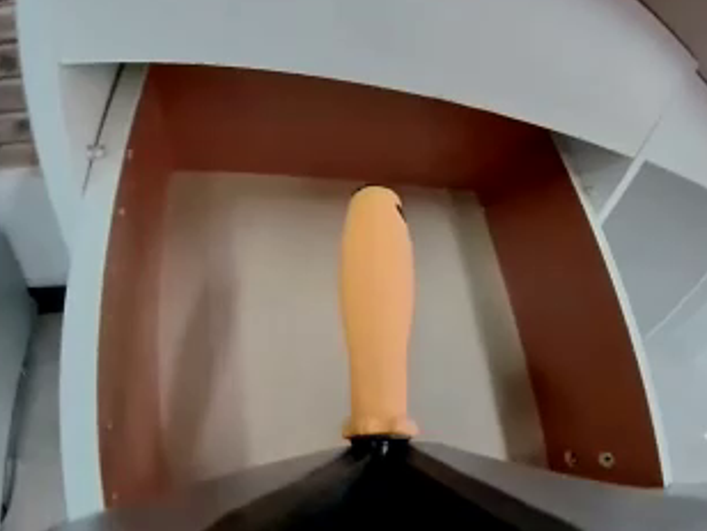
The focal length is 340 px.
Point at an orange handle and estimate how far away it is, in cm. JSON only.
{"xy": [377, 267], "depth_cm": 11.4}
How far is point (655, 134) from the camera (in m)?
0.192
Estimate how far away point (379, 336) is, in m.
0.108
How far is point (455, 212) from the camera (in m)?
0.318
